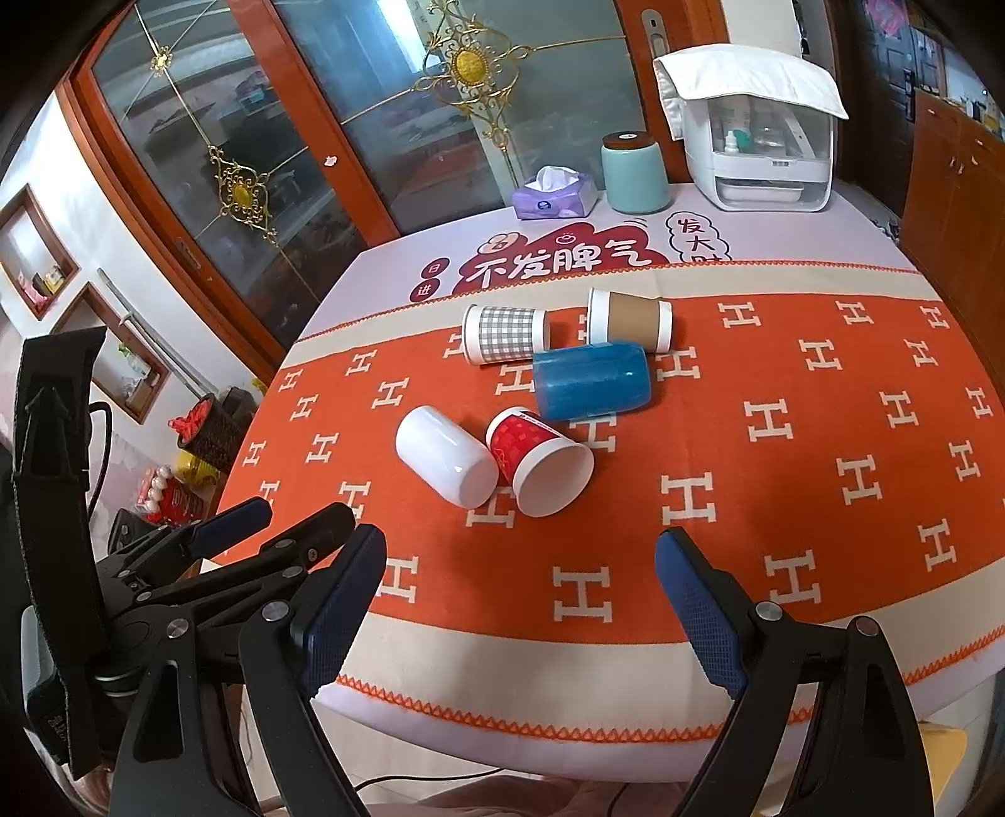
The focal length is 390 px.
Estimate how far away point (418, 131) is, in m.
0.622
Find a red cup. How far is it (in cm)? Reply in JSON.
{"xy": [546, 466], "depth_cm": 29.6}
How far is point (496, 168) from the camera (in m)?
0.704
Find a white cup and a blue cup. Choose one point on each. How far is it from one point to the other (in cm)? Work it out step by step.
White cup: pixel (434, 446), depth ≈ 33.7 cm
Blue cup: pixel (605, 378), depth ≈ 33.7 cm
Offset across the image ≈ 16.4 cm
Depth offset = 33.7 − 33.7 = 0.0 cm
Distance = √(offset across the image² + depth offset²) = √(16.4² + 0.0²) = 16.4 cm
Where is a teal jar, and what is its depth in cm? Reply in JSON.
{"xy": [636, 183], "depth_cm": 52.8}
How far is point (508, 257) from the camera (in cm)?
60.4
